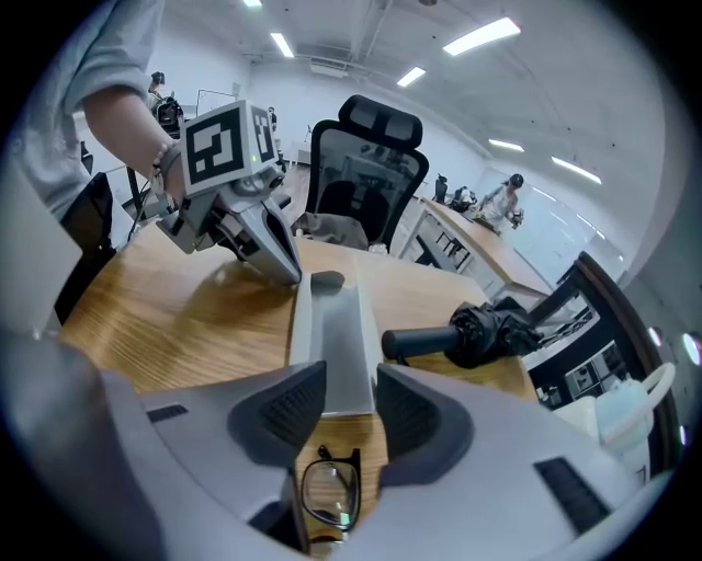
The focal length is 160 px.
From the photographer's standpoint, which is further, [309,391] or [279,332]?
[279,332]

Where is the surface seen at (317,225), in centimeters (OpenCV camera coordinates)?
(-15.6, -23.2, 65.5)

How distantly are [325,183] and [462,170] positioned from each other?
589.4 cm

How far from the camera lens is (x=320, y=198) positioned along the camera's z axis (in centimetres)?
68.1

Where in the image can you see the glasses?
(330, 496)

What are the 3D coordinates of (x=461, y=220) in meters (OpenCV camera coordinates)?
(0.827, -0.468, 1.106)

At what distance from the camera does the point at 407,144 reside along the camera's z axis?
581mm

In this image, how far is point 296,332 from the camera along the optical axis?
6.12 inches

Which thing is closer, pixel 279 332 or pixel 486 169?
pixel 279 332

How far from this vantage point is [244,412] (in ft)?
0.161

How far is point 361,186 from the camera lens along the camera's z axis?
2.213ft

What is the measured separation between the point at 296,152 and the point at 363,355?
534.8 centimetres

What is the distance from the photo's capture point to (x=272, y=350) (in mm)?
147

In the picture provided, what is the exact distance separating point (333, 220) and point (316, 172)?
0.778 ft

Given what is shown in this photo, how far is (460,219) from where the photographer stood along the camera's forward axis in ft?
3.715

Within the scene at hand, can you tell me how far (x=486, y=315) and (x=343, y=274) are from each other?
0.717ft

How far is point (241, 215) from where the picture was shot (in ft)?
0.402

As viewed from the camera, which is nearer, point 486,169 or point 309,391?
point 309,391
